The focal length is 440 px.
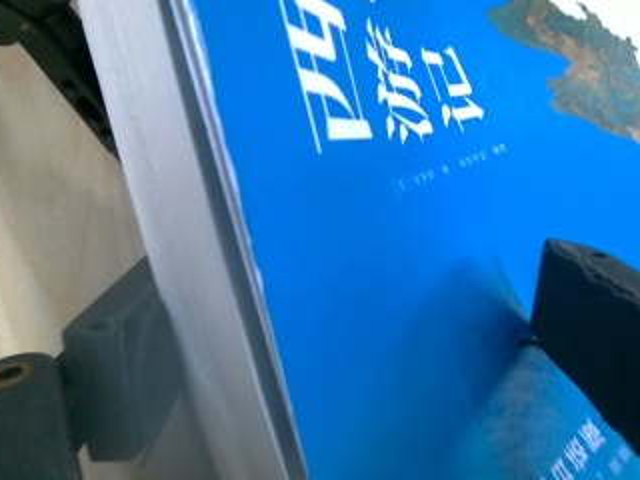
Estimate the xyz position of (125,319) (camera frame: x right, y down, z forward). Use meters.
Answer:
(-0.028, 0.011, 0.063)

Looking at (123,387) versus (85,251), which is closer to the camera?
(123,387)

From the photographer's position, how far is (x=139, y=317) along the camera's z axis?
0.07 metres

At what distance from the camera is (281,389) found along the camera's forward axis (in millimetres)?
60

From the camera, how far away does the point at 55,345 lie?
10.0cm

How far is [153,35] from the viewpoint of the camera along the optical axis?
57mm

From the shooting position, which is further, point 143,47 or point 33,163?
point 33,163

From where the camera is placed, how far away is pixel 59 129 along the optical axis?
125 millimetres

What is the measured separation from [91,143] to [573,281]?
127 millimetres

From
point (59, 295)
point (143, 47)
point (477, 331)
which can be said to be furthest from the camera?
point (59, 295)

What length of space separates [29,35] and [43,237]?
0.170 feet

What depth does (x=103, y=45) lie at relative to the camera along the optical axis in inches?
2.53

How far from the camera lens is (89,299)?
0.349 ft

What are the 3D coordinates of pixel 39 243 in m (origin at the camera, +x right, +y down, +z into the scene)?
(-0.070, 0.001, 0.109)

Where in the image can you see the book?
(387, 231)

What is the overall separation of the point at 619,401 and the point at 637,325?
13mm

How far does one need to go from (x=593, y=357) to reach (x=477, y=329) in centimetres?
2.0

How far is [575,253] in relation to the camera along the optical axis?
0.08 meters
